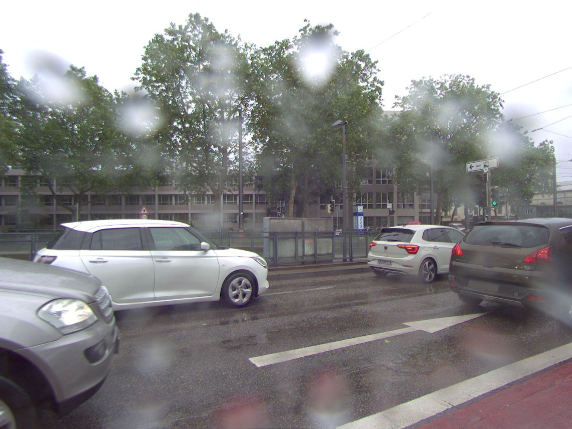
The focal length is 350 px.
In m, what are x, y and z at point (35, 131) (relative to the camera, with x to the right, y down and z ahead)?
(-29.21, -9.32, 40.63)

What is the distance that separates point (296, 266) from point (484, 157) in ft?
36.7

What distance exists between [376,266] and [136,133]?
3433 centimetres

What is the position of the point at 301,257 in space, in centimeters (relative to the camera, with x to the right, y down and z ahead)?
(45, 123, 1053)

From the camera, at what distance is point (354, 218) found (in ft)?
125

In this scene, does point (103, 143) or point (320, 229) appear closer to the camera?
point (320, 229)

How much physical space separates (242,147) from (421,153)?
2286 centimetres

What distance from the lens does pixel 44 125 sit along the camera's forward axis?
41495 mm

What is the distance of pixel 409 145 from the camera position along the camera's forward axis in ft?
150

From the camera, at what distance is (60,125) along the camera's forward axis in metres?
44.1

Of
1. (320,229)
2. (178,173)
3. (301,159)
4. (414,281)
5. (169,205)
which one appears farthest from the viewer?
(169,205)

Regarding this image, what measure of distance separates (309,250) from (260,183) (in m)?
45.5

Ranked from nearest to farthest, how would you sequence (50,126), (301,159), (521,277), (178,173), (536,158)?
1. (521,277)
2. (301,159)
3. (178,173)
4. (50,126)
5. (536,158)

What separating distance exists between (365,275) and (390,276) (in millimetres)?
661

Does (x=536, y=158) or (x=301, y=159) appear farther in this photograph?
(x=536, y=158)

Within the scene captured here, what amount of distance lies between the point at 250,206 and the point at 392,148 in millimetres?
25163

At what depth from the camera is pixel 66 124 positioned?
1750 inches

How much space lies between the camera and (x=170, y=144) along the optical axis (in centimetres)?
3420

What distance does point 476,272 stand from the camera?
5647 millimetres

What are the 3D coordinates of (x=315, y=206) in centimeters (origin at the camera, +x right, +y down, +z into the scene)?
(524, -144, 6204)

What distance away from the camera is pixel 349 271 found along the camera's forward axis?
375 inches

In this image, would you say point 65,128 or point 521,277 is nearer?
point 521,277

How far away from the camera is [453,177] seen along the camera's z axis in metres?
45.8
